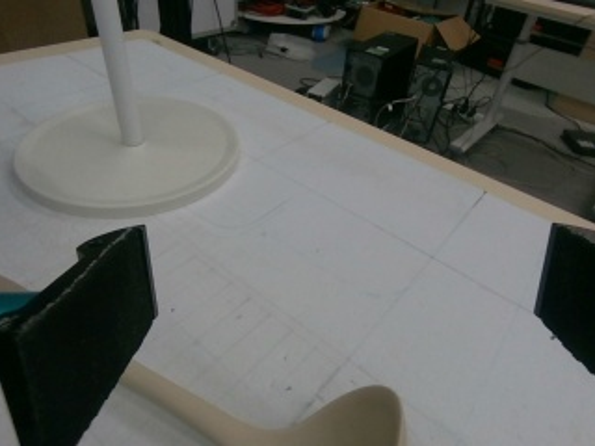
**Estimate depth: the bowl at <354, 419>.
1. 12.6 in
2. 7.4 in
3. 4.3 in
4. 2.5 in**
2

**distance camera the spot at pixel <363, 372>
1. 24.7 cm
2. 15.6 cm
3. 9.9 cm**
1

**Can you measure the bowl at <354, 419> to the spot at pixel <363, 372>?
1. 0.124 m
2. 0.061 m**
2

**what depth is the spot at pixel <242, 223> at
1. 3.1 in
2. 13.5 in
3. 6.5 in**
2

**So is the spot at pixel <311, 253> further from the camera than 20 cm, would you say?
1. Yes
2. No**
1

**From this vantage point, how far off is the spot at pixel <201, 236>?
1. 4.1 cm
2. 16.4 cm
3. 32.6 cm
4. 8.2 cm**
3

